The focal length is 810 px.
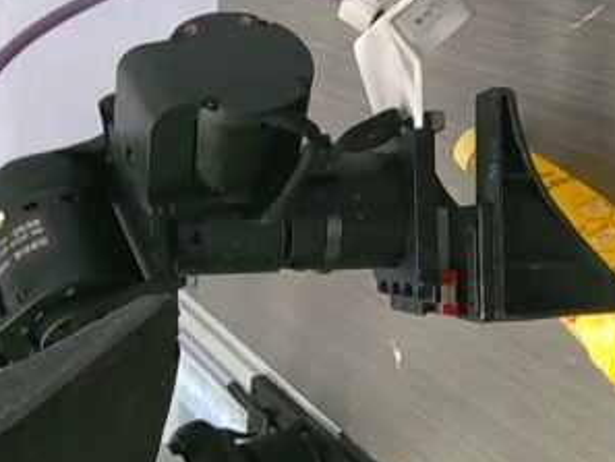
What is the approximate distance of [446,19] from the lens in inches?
14.56

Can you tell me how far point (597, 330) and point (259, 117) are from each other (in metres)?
0.208

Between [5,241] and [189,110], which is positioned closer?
[189,110]

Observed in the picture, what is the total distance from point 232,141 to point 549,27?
247 mm

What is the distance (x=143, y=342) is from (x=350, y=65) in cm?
51.2

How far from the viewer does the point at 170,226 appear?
1.117 feet

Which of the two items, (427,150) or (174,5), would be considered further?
(174,5)

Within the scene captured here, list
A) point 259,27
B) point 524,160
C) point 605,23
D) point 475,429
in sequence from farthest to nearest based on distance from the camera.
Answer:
point 475,429, point 605,23, point 524,160, point 259,27

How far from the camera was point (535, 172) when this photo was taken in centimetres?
34.4

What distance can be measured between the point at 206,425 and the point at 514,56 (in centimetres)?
39.3

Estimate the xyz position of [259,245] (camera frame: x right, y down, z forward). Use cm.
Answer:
(-2.0, 0.6, 35.9)

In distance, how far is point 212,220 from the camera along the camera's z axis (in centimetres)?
34.9

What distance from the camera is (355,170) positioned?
36.7 cm

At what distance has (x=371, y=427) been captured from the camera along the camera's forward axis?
0.658 m

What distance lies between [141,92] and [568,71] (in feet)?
0.873

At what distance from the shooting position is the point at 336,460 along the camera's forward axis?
2.266ft

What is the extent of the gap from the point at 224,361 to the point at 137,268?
52.3 cm

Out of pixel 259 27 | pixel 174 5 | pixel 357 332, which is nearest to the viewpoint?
pixel 259 27

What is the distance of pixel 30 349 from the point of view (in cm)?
33.3

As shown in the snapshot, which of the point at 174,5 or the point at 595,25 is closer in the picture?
the point at 595,25

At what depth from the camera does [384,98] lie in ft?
1.280

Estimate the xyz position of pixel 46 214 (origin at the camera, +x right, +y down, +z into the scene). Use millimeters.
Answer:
(-102, -7, 335)

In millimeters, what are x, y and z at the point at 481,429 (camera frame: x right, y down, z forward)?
(120, 137, 551)
